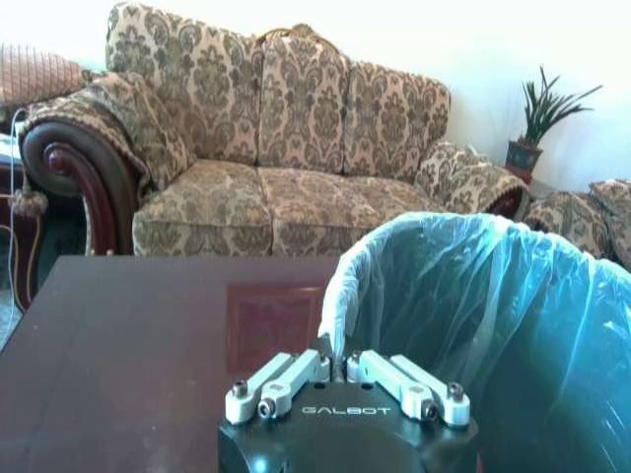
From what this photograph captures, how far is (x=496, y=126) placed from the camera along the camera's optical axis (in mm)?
2683

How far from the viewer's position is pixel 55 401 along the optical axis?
1.638 feet

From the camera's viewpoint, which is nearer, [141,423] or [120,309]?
[141,423]

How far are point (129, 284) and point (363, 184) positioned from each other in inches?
53.54

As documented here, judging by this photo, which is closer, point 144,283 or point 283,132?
point 144,283

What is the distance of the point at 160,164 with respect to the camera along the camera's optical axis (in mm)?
1281

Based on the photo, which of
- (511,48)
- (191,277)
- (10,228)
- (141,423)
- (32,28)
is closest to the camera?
(141,423)

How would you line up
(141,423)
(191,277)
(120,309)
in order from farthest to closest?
1. (191,277)
2. (120,309)
3. (141,423)

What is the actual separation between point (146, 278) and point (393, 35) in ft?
6.611

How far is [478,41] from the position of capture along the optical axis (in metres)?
2.385

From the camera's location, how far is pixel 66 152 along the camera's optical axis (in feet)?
3.493

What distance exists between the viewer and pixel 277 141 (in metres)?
1.801

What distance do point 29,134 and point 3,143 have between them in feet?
0.687

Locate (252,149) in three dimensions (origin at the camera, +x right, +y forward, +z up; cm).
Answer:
(-36.6, 176.1, 37.6)

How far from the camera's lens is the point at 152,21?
1516mm

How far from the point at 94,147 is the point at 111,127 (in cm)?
10.3

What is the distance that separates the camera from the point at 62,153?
1059mm

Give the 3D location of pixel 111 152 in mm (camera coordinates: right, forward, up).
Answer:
(-738, 1131, 235)

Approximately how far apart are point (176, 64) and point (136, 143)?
0.499 m

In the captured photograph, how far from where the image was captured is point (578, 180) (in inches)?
123.03

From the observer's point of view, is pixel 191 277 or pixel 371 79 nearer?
pixel 191 277

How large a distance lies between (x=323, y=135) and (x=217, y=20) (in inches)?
31.05

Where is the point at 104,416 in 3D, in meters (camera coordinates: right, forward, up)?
(-0.337, 0.497, -0.207)
